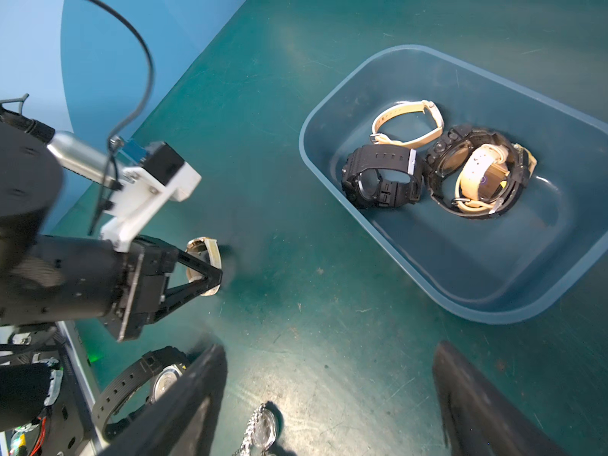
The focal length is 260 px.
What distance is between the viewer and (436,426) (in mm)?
194

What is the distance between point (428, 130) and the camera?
0.913 ft

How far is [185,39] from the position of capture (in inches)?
21.32

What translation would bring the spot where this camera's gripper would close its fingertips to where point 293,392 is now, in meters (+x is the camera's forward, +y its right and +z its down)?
(0.149, -0.021, 0.095)

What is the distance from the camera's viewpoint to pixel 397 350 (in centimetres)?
22.2

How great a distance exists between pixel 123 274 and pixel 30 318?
5.0 centimetres

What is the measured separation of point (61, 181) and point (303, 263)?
201 mm

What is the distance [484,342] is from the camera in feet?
0.654

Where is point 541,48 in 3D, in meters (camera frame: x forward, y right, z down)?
(0.266, 0.272, -0.191)

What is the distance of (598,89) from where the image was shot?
8.98 inches

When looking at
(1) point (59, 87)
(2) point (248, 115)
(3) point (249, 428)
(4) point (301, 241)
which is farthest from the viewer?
(1) point (59, 87)

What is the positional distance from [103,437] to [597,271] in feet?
1.393

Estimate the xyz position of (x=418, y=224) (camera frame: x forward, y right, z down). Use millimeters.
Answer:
(250, 117, -4)

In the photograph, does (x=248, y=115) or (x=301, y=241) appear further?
(x=248, y=115)

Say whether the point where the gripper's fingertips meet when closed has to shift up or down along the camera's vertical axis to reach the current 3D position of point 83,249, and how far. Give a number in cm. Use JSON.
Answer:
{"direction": "up", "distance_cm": 3.5}

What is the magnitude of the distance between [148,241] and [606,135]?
1.138 feet

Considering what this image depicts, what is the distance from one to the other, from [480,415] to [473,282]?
6.88 inches

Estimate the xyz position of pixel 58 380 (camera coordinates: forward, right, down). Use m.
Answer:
(0.350, -0.306, 0.178)

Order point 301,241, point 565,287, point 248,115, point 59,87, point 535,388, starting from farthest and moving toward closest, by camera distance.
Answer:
point 59,87
point 248,115
point 301,241
point 535,388
point 565,287

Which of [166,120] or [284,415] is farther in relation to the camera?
[166,120]

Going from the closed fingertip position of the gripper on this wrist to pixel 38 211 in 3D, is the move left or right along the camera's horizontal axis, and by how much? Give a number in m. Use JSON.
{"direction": "left", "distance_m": 0.150}

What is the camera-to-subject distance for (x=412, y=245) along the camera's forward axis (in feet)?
0.807

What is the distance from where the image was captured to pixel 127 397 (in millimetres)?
242

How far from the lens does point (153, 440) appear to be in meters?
0.067

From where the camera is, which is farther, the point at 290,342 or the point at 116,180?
the point at 290,342

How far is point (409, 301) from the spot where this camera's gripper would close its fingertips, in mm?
162

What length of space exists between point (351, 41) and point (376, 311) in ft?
1.247
